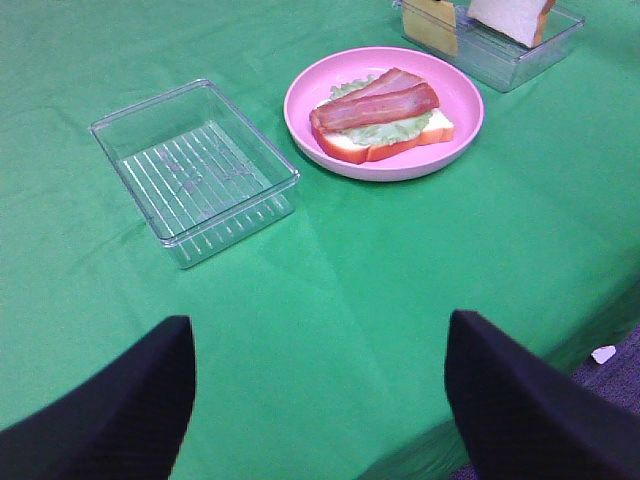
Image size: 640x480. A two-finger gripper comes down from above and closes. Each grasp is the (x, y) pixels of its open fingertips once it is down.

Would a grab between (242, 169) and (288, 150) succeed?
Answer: Yes

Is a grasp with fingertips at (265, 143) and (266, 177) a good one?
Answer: No

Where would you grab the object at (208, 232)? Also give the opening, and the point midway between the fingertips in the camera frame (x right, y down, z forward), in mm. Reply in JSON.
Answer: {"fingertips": [[227, 153], [269, 133]], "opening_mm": 51, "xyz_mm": [-72, -78, 515]}

